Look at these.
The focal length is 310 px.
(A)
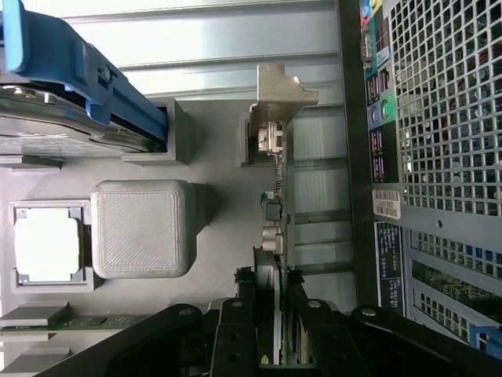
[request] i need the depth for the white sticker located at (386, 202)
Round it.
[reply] 20 cm.
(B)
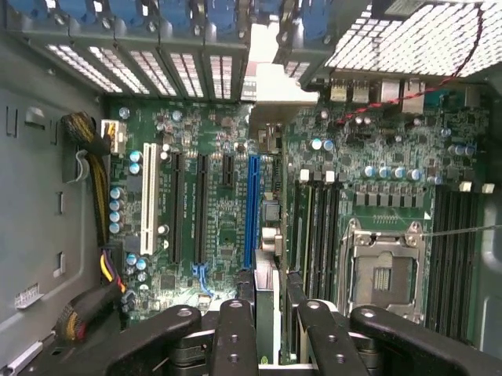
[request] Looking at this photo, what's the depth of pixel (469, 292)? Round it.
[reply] 27 cm.
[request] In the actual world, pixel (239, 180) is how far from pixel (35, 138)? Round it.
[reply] 14 cm.
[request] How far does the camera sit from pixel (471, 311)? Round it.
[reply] 27 cm.
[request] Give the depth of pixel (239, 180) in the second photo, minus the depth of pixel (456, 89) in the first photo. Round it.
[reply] 13 cm.
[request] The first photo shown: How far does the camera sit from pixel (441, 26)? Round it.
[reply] 13 cm.
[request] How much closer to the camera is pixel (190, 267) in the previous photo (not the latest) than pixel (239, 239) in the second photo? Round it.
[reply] 16 cm.
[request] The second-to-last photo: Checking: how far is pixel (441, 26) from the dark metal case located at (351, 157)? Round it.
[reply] 10 cm.
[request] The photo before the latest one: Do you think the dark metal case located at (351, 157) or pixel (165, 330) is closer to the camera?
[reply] Pixel (165, 330).
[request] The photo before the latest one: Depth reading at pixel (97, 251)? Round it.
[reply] 9 cm.
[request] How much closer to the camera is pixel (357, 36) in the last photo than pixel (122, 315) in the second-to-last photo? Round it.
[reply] 5 cm.
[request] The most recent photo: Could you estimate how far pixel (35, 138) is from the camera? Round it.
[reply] 16 cm.
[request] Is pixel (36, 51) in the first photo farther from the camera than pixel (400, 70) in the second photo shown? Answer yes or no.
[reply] No.
